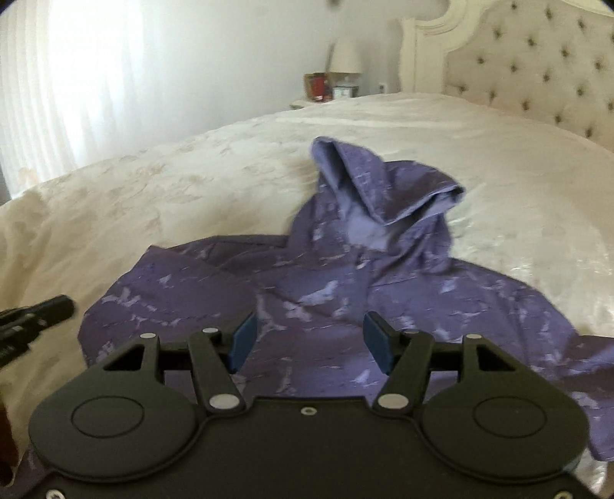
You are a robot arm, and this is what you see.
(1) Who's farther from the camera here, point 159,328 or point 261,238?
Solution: Point 261,238.
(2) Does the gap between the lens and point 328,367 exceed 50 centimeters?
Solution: No.
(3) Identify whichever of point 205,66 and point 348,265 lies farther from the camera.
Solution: Point 205,66.
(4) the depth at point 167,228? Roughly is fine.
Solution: Approximately 35 centimeters.
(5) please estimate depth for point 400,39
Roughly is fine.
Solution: Approximately 112 centimeters.
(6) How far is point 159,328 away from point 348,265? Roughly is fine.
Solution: Approximately 19 centimeters.
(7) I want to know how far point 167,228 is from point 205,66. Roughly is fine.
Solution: Approximately 117 centimeters.
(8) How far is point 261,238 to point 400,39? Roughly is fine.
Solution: Approximately 145 centimeters.
